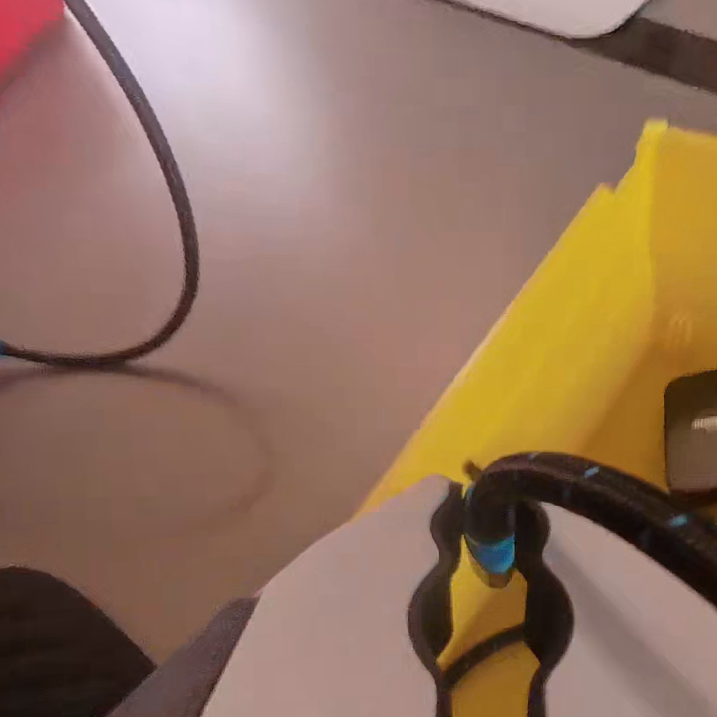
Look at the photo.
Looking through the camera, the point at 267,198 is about 49cm away.
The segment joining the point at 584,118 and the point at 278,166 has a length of 19cm.
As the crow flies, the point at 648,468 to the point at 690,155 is 12cm.
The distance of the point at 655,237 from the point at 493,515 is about 21cm.
